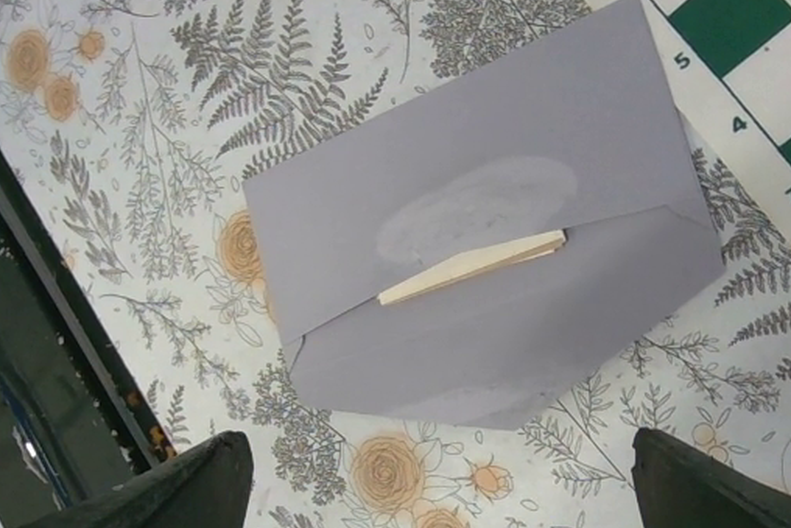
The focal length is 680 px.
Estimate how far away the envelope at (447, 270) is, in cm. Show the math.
Real span ≈ 21.9 cm
Endpoints: (284, 350), (688, 155)
Apparent span = √((688 - 284)² + (350 - 155)²) = 449 px
Distance from the camera = focal length × real span / apparent span = 680 × 21.9 / 449 = 33.2 cm
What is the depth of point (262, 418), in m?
0.372
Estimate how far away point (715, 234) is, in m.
0.283
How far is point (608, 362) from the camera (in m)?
0.302
